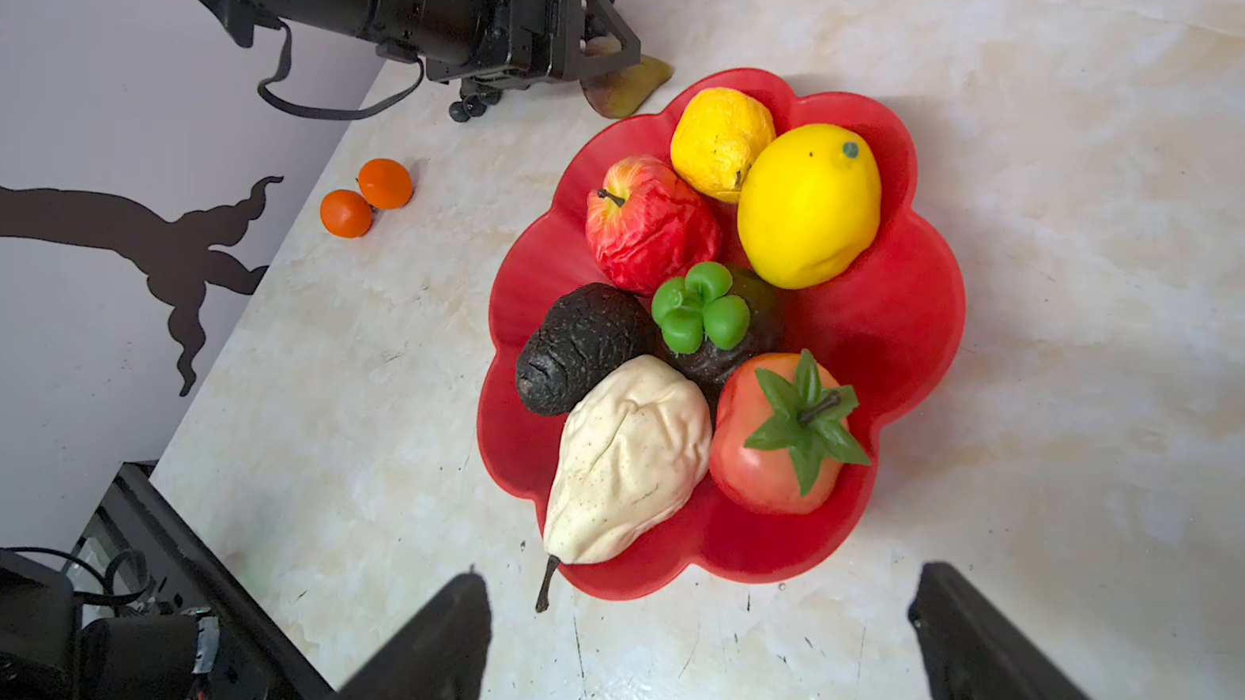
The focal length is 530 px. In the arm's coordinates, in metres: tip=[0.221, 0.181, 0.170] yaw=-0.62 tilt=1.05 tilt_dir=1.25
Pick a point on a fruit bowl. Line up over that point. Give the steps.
Fruit bowl: pixel (908, 333)
Where the gripper would land: (878, 614)
Gap right in the image: about 0.034 m
Gap up in the image: about 0.097 m
Image right, in the arm's axes = (cos(yaw), sin(yaw)) = (cos(-0.62), sin(-0.62)) = (0.814, -0.581)
Image up, in the arm's axes = (-sin(yaw), cos(yaw)) = (0.581, 0.814)
Move = gap right * image right + gap up * image up = 0.034 * (0.814, -0.581) + 0.097 * (0.581, 0.814) = (0.084, 0.059) m
Target = tip + move = (0.221, 0.181) + (0.084, 0.059) = (0.305, 0.240) m
Length of the move = sqrt(0.084^2 + 0.059^2) = 0.103 m
Lined up already (within 0.02 m)? 0.103 >= 0.02, so no
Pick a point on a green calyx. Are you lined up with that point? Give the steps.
Green calyx: pixel (775, 440)
Where the gripper would land: (878, 614)
Gap right in the image: about -0.015 m
Gap up in the image: about 0.050 m
Image right, in the arm's axes = (cos(yaw), sin(yaw)) = (cos(-0.62), sin(-0.62)) = (0.814, -0.581)
Image up, in the arm's axes = (-sin(yaw), cos(yaw)) = (0.581, 0.814)
Move = gap right * image right + gap up * image up = -0.015 * (0.814, -0.581) + 0.050 * (0.581, 0.814) = (0.017, 0.049) m
Target = tip + move = (0.221, 0.181) + (0.017, 0.049) = (0.238, 0.230) m
Length of the move = sqrt(0.017^2 + 0.049^2) = 0.052 m
Lined up (within 0.02 m)? 0.052 >= 0.02, so no
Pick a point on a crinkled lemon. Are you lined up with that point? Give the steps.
Crinkled lemon: pixel (718, 141)
Where the gripper would land: (878, 614)
Gap right in the image: about -0.036 m
Gap up in the image: about 0.194 m
Image right, in the arm's axes = (cos(yaw), sin(yaw)) = (cos(-0.62), sin(-0.62)) = (0.814, -0.581)
Image up, in the arm's axes = (-sin(yaw), cos(yaw)) = (0.581, 0.814)
Move = gap right * image right + gap up * image up = -0.036 * (0.814, -0.581) + 0.194 * (0.581, 0.814) = (0.083, 0.179) m
Target = tip + move = (0.221, 0.181) + (0.083, 0.179) = (0.304, 0.360) m
Length of the move = sqrt(0.083^2 + 0.179^2) = 0.197 m
Lined up (within 0.02 m)? 0.197 >= 0.02, so no
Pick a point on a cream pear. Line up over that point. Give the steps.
Cream pear: pixel (629, 459)
Where the gripper would land: (878, 614)
Gap right in the image: about -0.081 m
Gap up in the image: about 0.052 m
Image right, in the arm's axes = (cos(yaw), sin(yaw)) = (cos(-0.62), sin(-0.62)) = (0.814, -0.581)
Image up, in the arm's axes = (-sin(yaw), cos(yaw)) = (0.581, 0.814)
Move = gap right * image right + gap up * image up = -0.081 * (0.814, -0.581) + 0.052 * (0.581, 0.814) = (-0.036, 0.089) m
Target = tip + move = (0.221, 0.181) + (-0.036, 0.089) = (0.185, 0.270) m
Length of the move = sqrt((-0.036)^2 + 0.089^2) = 0.096 m
Lined up already (within 0.02 m)? 0.096 >= 0.02, so no
